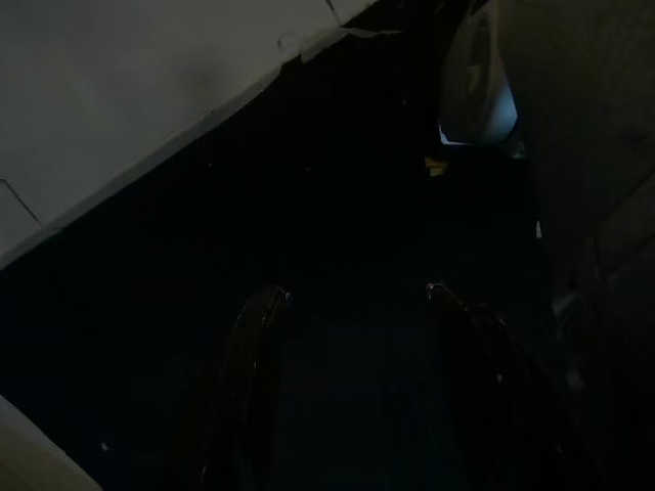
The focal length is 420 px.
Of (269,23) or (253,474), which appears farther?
(269,23)

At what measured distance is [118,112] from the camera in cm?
32.0

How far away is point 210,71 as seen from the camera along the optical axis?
1.041 feet

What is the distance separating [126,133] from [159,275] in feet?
0.393

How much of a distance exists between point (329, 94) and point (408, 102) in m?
0.063

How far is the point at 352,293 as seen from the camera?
1.190 feet

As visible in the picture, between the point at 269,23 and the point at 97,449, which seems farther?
the point at 97,449

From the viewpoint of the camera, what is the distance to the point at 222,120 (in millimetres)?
332

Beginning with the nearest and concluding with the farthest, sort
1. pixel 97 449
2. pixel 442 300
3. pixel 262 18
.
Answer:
pixel 442 300 → pixel 262 18 → pixel 97 449

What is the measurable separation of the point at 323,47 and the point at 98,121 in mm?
184

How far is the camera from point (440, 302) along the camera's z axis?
9.6 cm

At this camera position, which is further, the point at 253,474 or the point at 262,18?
the point at 262,18

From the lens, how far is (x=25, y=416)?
1.327 ft

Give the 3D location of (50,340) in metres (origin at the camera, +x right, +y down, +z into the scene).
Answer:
(-0.256, 0.087, 0.378)

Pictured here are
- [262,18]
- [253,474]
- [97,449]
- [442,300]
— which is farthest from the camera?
[97,449]

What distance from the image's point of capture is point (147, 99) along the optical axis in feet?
1.047

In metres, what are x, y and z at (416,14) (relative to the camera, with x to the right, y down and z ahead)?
(0.063, -0.171, 0.309)

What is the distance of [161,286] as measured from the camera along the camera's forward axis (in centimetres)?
36.2

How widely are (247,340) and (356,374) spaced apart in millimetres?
317

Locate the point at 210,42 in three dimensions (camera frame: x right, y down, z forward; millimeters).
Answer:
(-90, -151, 309)

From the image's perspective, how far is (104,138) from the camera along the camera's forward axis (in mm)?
327

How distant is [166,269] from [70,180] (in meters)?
0.104

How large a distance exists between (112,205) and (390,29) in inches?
10.39
